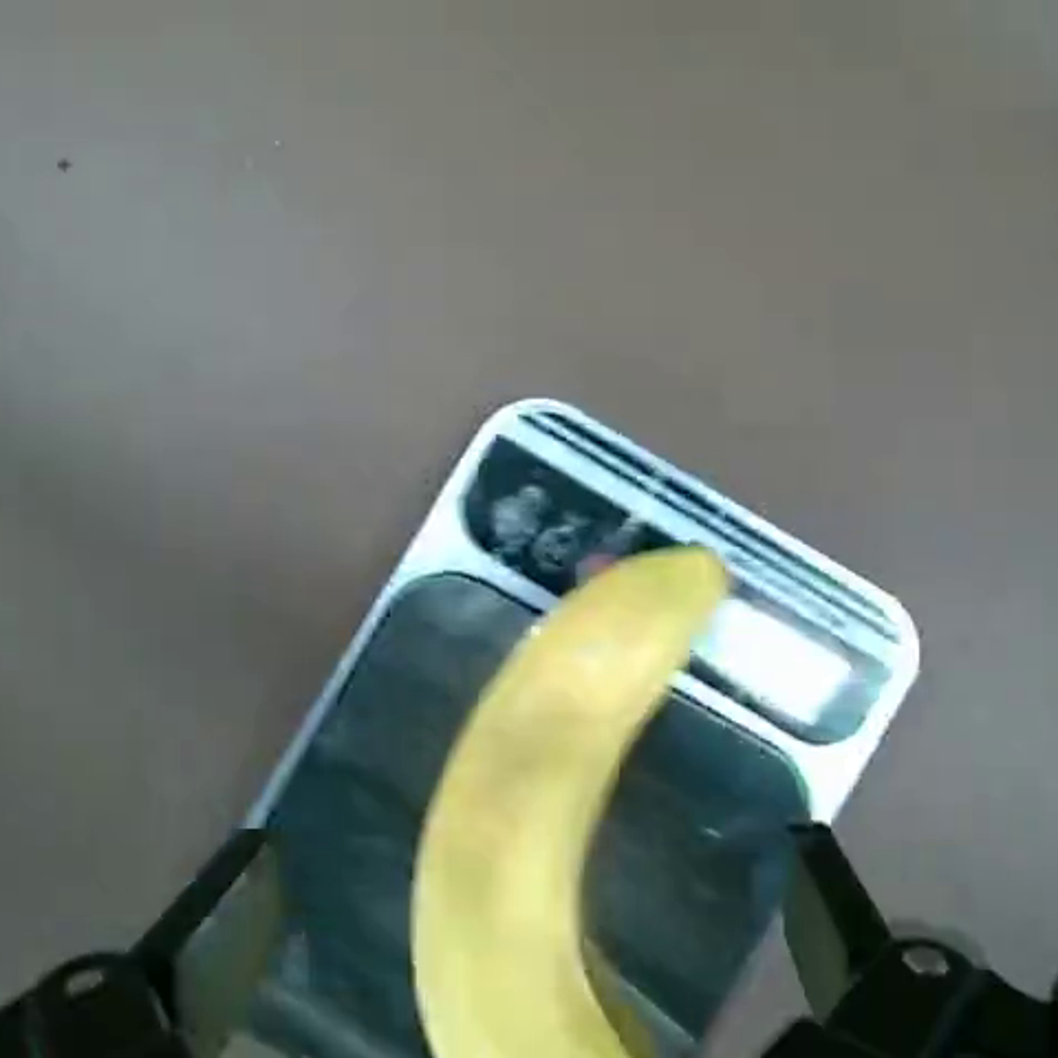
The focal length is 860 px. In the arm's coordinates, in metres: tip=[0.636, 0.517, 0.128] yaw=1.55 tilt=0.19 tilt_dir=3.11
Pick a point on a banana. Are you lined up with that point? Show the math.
Banana: at (541, 816)
Spot straight below the gripper: (553, 768)
Offset right in the picture ≈ -0.004 m
Offset up in the picture ≈ -0.012 m
Picture right, in the arm's axes = (cos(yaw), sin(yaw)) = (cos(1.55), sin(1.55)) = (0.021, 1.000)
Picture up, in the arm's axes = (-sin(yaw), cos(yaw)) = (-1.000, 0.021)
Move = offset right * picture right + offset up * picture up = -0.004 * (0.021, 1.000) + (-0.012) * (-1.000, 0.021) = (0.012, -0.004) m
Goal = tip + move = (0.636, 0.517) + (0.012, -0.004) = (0.648, 0.513) m
Distance to move = sqrt(0.012^2 + (-0.004)^2) = 0.013 m
Lined up (within 0.02 m)? 0.013 < 0.02, so yes
